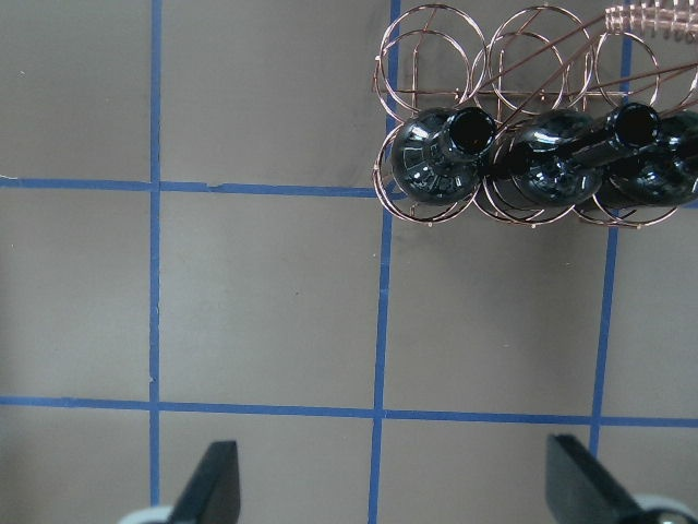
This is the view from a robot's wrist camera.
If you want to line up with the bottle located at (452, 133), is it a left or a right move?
Right for the bottle located at (452, 133).
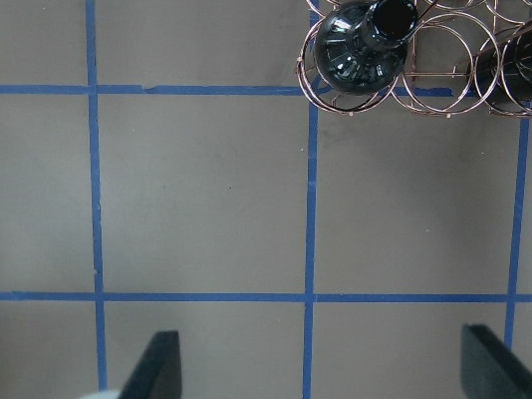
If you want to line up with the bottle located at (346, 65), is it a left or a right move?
Right for the bottle located at (346, 65).
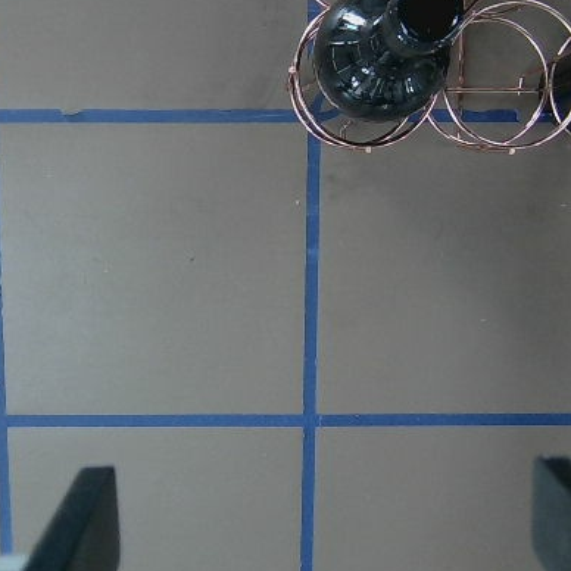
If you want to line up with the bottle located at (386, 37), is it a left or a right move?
Right for the bottle located at (386, 37).
